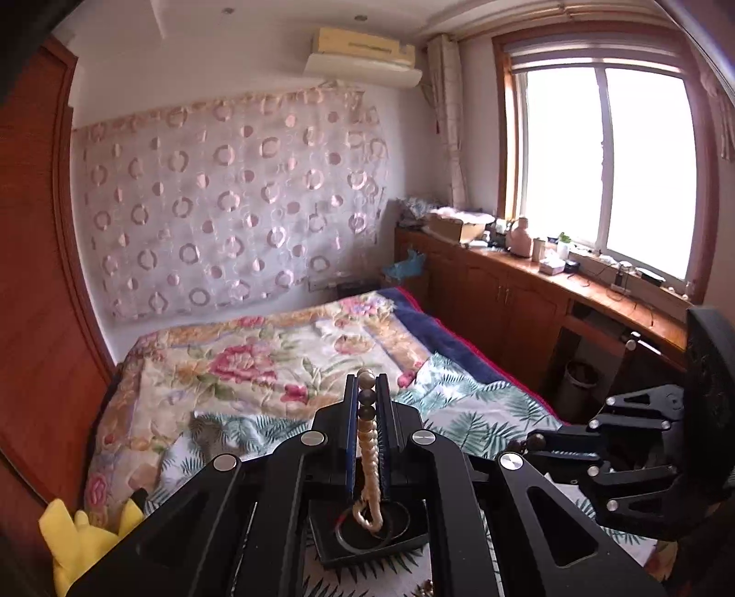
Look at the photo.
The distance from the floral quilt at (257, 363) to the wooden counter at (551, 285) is 1370 mm.
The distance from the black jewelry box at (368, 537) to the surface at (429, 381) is 689 mm.
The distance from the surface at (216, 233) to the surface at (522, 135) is 2232 mm.
